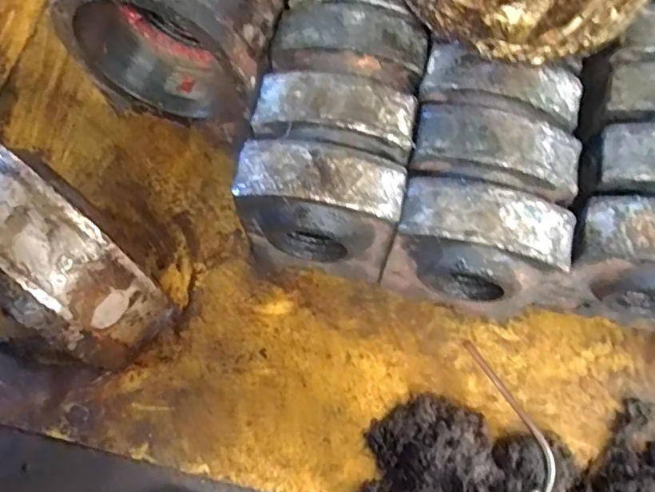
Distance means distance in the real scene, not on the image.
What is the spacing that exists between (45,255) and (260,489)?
326 mm

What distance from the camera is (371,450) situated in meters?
0.608

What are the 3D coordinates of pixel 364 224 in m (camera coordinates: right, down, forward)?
(0.035, -0.021, 0.532)

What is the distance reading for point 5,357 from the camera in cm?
63.9

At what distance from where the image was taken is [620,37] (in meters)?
0.582

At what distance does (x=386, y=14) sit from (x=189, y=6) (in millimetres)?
201

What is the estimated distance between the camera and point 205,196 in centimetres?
71.4

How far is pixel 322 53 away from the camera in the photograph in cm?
57.5

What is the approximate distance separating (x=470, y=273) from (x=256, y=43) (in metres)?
0.329

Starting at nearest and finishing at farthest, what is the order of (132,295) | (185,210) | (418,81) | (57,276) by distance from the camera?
(57,276) < (132,295) < (418,81) < (185,210)

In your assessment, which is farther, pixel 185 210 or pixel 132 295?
pixel 185 210

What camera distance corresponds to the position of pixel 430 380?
24.80 inches

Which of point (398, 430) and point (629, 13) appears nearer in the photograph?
point (629, 13)

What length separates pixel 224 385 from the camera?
0.628m

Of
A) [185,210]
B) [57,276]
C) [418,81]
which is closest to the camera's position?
[57,276]

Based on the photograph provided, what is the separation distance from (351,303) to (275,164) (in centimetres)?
21.7

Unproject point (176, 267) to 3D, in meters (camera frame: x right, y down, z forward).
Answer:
(-0.185, 0.026, 0.681)

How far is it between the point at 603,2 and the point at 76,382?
2.123 ft

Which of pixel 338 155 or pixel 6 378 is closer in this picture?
pixel 338 155

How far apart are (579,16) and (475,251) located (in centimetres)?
22.2

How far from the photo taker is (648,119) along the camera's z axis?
54.3 centimetres

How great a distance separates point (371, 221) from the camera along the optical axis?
53.0 cm

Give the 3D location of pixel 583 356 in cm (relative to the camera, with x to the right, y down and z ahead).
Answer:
(29.4, 12.7, 63.9)
